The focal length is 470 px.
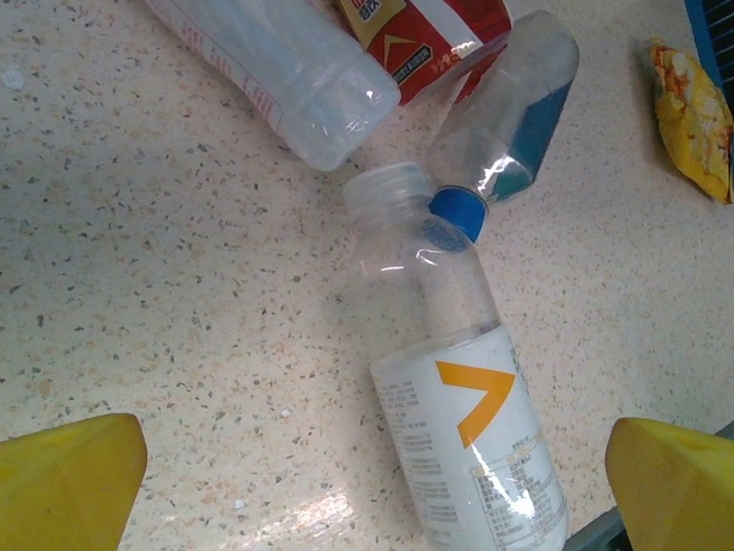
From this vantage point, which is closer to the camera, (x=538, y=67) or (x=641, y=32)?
(x=538, y=67)

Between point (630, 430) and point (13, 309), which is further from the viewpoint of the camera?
point (13, 309)

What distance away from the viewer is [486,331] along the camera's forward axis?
19.8cm

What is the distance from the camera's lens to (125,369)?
18.2cm

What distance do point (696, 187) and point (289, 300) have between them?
45.8cm

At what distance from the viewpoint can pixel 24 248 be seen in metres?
0.171

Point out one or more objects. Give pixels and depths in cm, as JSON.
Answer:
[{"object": "yellow snack packet", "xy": [691, 116], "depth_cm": 42.7}]

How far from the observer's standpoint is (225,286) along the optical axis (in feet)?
0.681

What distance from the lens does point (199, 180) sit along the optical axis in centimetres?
20.9

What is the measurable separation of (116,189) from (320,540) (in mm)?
177

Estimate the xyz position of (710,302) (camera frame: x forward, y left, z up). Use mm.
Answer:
(443, -331, -26)

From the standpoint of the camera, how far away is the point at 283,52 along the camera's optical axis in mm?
181

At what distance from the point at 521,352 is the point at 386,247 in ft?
0.463

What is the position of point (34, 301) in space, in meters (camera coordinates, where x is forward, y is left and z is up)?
(0.170, 0.123, -0.009)

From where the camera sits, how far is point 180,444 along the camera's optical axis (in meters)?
0.188

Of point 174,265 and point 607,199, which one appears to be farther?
point 607,199

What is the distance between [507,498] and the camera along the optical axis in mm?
186

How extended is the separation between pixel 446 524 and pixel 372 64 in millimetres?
195
